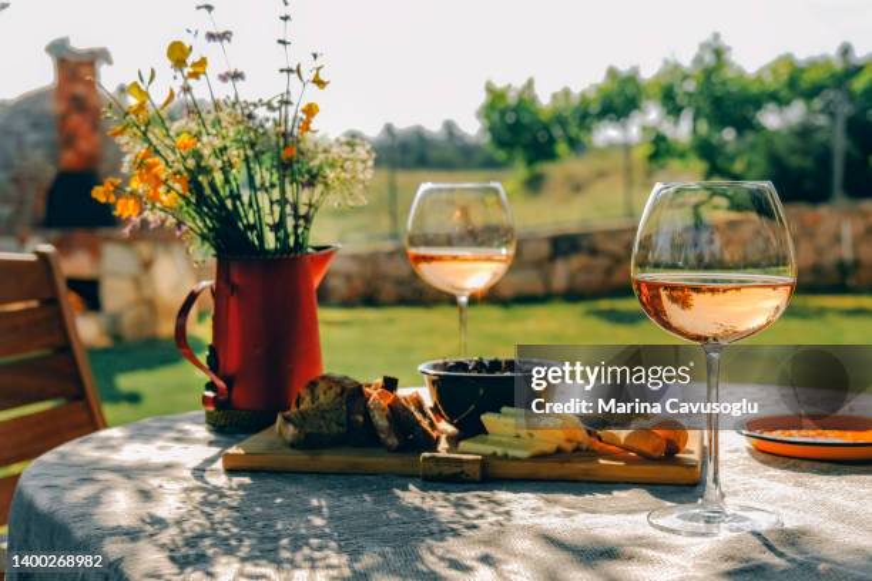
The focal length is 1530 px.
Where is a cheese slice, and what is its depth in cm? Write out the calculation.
Position in the image: (507, 446)
Edge pixels: (459, 445), (556, 447)
Apparent size = √((556 - 459)² + (447 - 445)²) = 97 px
Real size ≈ 7.7 cm
Distance = focal length × real size / apparent size = 1530 × 7.7 / 97 = 121.5 cm
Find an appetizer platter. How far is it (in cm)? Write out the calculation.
Position in the image: (449, 450)
Edge pixels: (227, 450), (701, 454)
Apparent size = √((701 - 227)² + (454 - 450)²) = 474 px
Real size ≈ 38.4 cm
Distance = focal length × real size / apparent size = 1530 × 38.4 / 474 = 123.9 cm
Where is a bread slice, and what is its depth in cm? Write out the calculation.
Position in the image: (322, 413)
Edge pixels: (285, 440), (359, 383)
Apparent size = √((359 - 285)² + (440 - 383)²) = 93 px
Real size ≈ 7.8 cm
Distance = focal length × real size / apparent size = 1530 × 7.8 / 93 = 128.3 cm
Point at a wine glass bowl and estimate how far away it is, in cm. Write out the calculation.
Position in the image: (714, 302)
Edge pixels: (711, 533), (714, 182)
Apparent size = √((714 - 711)² + (533 - 182)²) = 351 px
Real size ≈ 25.0 cm
Distance = focal length × real size / apparent size = 1530 × 25.0 / 351 = 109.0 cm
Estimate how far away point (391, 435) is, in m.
1.251
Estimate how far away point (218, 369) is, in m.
1.387
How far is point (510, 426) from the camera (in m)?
1.232
